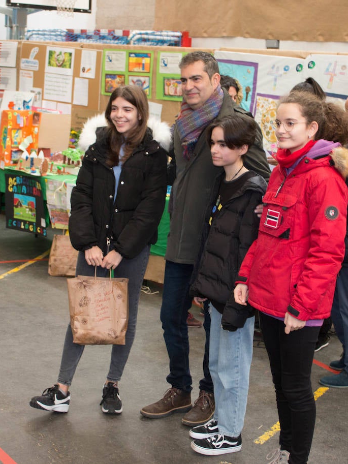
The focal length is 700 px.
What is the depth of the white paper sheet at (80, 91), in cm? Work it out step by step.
Edges: (82, 77), (80, 105)
Real size ≈ 36.0 cm
Size in the image = √((82 - 80)² + (105 - 77)²) = 28 px
Depth = focal length × real size / size in the image = 700 × 36.0 / 28 = 900.0 cm
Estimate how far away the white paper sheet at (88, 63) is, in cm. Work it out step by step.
Edges: (89, 49), (87, 78)
Real size ≈ 36.6 cm
Size in the image = √((89 - 87)² + (78 - 49)²) = 29 px
Depth = focal length × real size / size in the image = 700 × 36.6 / 29 = 883.4 cm
